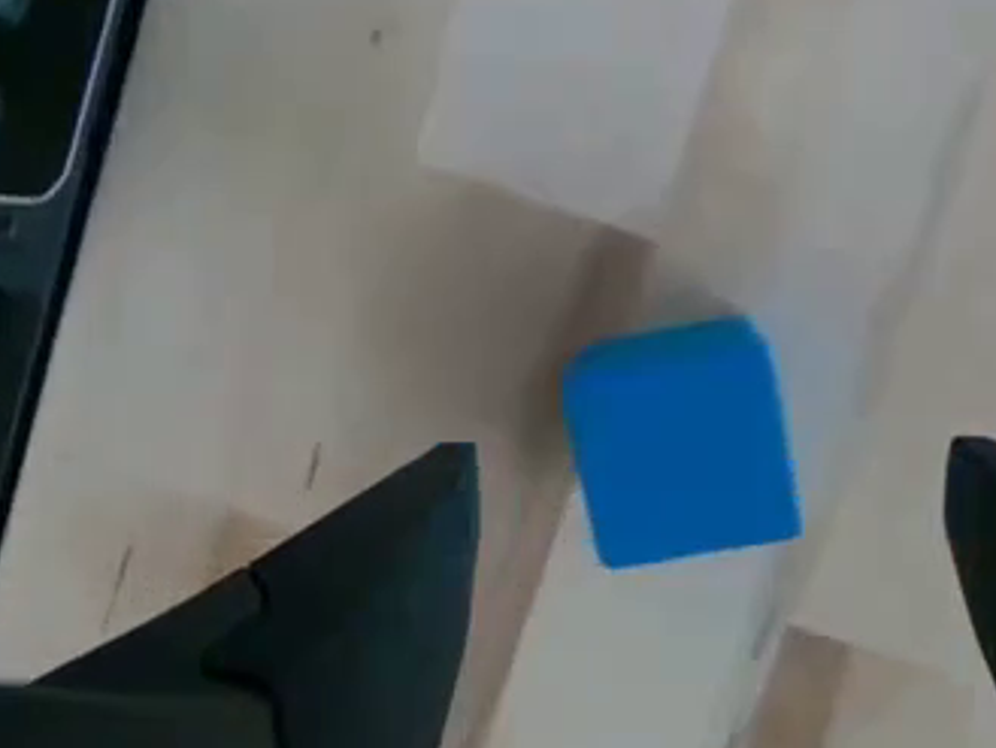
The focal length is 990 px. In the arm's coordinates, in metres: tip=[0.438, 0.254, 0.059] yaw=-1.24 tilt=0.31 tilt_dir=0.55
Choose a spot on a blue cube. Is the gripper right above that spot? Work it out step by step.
Blue cube: pixel (682, 443)
Spot straight below the gripper: (716, 424)
Offset right in the picture ≈ -0.005 m
Offset up in the picture ≈ -0.002 m
Picture right, in the arm's axes = (cos(yaw), sin(yaw)) = (cos(-1.24), sin(-1.24)) = (0.325, -0.946)
Picture up, in the arm's axes = (-sin(yaw), cos(yaw)) = (0.946, 0.325)
Move = offset right × picture right + offset up × picture up = -0.005 × (0.325, -0.946) + (-0.002) × (0.946, 0.325) = (-0.004, 0.004) m
Target = tip + move = (0.438, 0.254) + (-0.004, 0.004) = (0.434, 0.258) m
Length of the move = √((-0.004)² + 0.004²) = 0.006 m
Lined up (within 0.02 m)? 0.006 < 0.02, so yes
